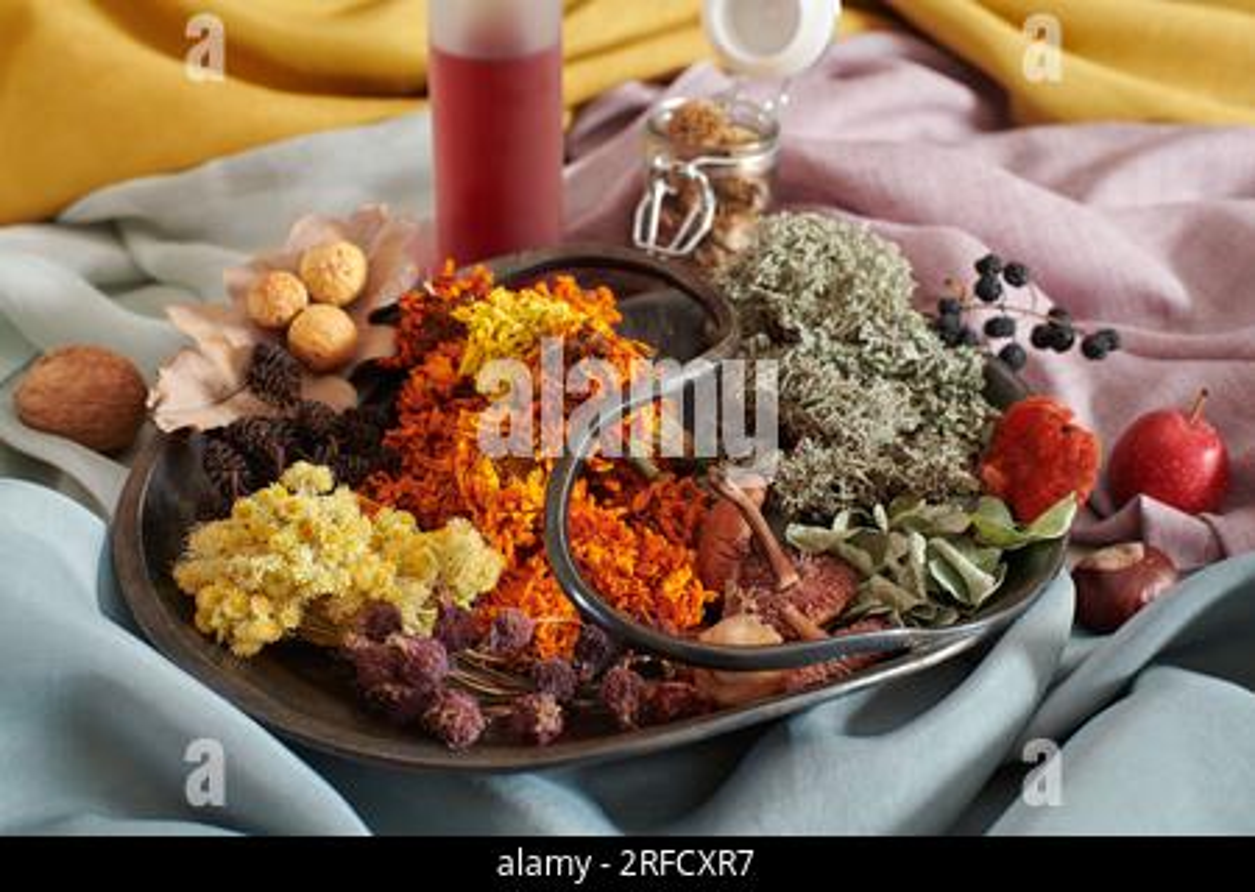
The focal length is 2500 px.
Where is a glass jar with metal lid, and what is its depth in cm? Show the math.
Location: (706, 177)
Endpoints: (676, 255), (734, 96)
Size in pixels = sqrt((734 - 676)^2 + (255 - 96)^2) = 169 px
Actual size ≈ 6.4 cm
Depth = focal length * actual size / size in pixels = 2500 * 6.4 / 169 = 94.7 cm
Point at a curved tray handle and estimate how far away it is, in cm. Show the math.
Location: (690, 645)
Endpoints: (545, 494), (963, 639)
Size in pixels = sqrt((963 - 545)^2 + (639 - 494)^2) = 442 px
Actual size ≈ 12.8 cm
Depth = focal length * actual size / size in pixels = 2500 * 12.8 / 442 = 72.4 cm
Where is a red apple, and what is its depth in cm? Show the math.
Location: (1172, 461)
Endpoints: (1111, 461), (1228, 461)
Size in pixels = 1228 - 1111 = 117 px
Actual size ≈ 4.0 cm
Depth = focal length * actual size / size in pixels = 2500 * 4.0 / 117 = 85.5 cm
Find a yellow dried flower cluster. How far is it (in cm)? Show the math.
Location: (324, 561)
Endpoints: (174, 570), (500, 556)
Size in pixels = sqrt((500 - 174)^2 + (570 - 556)^2) = 326 px
Actual size ≈ 9.8 cm
Depth = focal length * actual size / size in pixels = 2500 * 9.8 / 326 = 75.2 cm
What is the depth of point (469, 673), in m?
0.739
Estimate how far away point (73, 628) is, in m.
0.726
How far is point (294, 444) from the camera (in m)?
0.815
